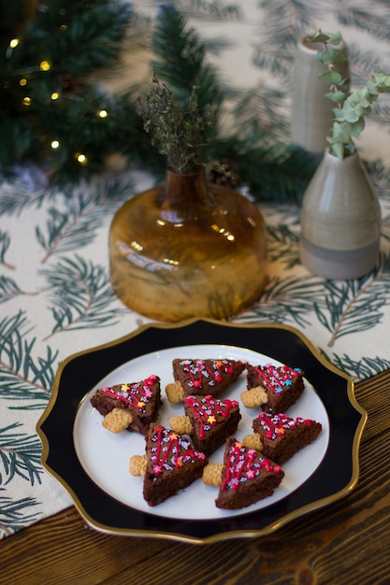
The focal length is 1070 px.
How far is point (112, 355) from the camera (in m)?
1.07
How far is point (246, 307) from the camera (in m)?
1.16
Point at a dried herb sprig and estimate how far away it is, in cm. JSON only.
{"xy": [176, 126], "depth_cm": 104.6}
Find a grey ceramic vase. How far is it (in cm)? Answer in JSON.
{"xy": [339, 220], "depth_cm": 113.1}
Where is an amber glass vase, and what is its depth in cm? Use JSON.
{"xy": [188, 249], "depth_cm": 111.5}
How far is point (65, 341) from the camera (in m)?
1.13
